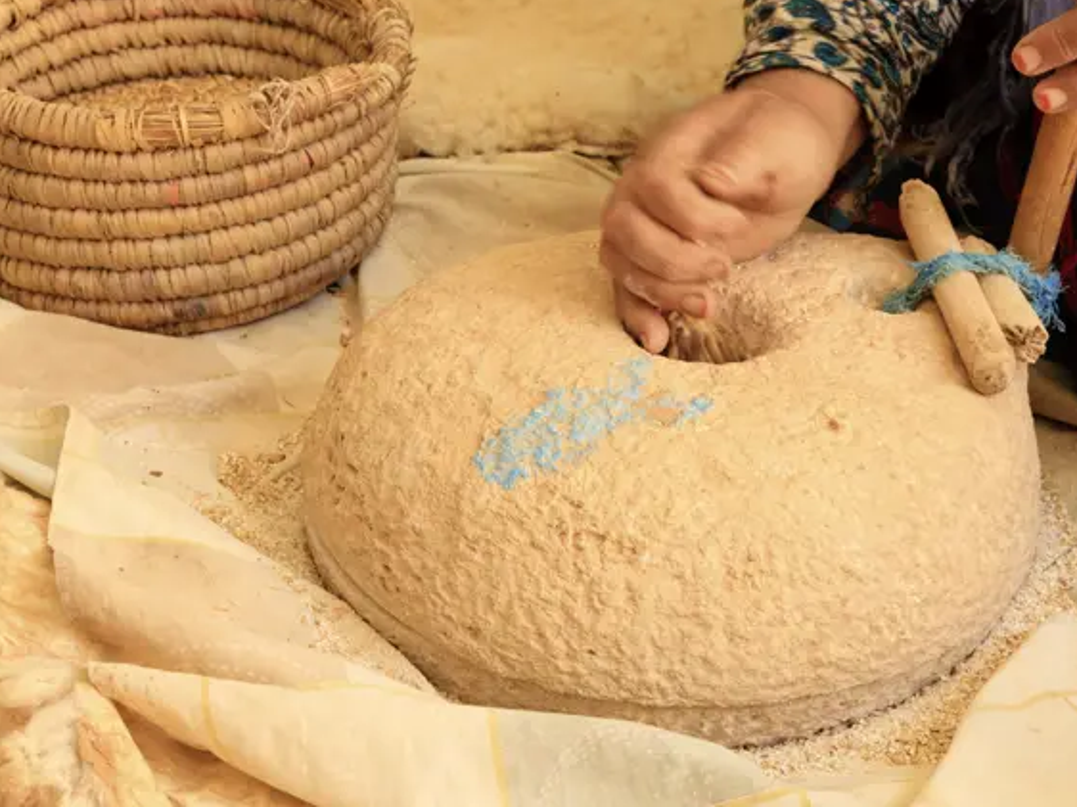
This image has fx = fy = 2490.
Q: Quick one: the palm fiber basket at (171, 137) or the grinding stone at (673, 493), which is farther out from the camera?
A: Looking at the grinding stone at (673, 493) and the palm fiber basket at (171, 137), the one further back is the palm fiber basket.
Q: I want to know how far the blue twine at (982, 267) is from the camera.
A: The blue twine at (982, 267) has a depth from the camera of 138.2cm.
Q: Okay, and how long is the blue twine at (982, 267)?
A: At its longest, the blue twine at (982, 267) measures roughly 9.8cm.
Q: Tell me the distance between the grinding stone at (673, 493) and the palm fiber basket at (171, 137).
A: The distance of the grinding stone at (673, 493) from the palm fiber basket at (171, 137) is about 46.3cm.
